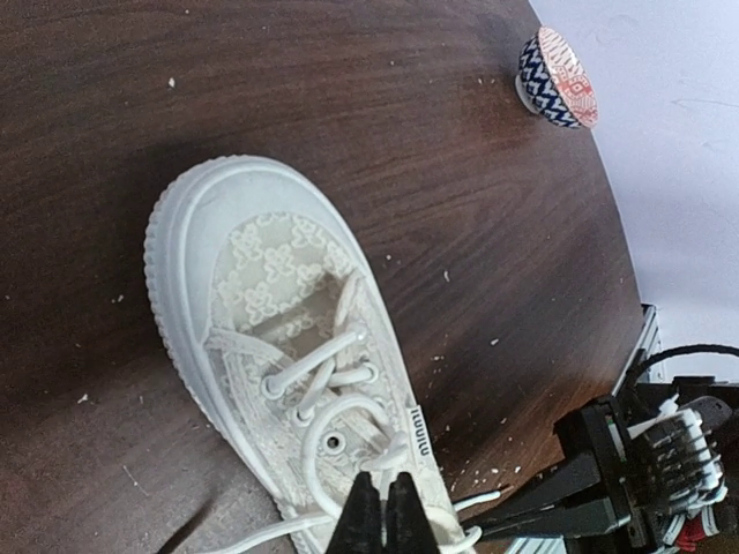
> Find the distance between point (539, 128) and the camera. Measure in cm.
approximately 37.1 centimeters
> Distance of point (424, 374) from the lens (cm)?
approximately 24.1 centimeters
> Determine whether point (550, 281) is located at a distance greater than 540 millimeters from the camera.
no
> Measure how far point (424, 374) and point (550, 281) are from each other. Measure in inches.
approximately 7.0 inches
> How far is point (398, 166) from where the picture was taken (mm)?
approximately 246 millimeters
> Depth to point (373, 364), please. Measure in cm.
approximately 16.2 centimeters
